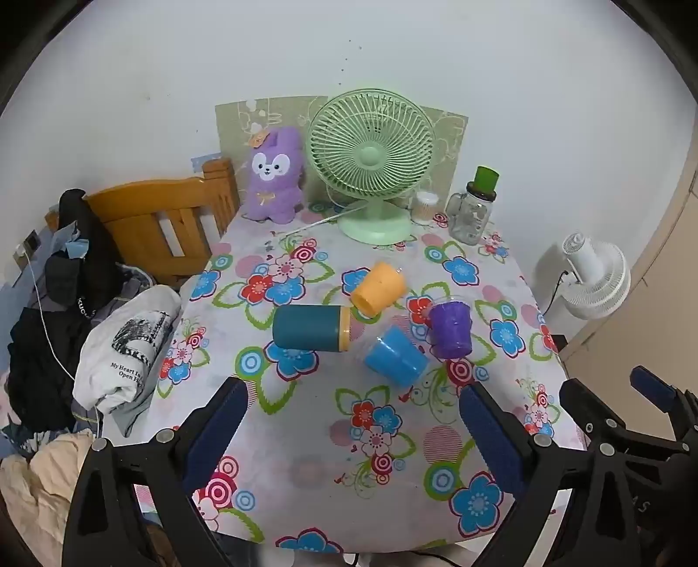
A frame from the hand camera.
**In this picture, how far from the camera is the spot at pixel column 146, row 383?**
0.434 m

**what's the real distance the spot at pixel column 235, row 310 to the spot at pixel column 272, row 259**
0.140 m

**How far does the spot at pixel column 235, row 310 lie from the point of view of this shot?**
0.436 m

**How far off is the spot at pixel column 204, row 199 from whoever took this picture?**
0.600 m

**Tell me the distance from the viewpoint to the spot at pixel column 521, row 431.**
0.070 m

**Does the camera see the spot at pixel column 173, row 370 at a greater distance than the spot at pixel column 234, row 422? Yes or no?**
yes

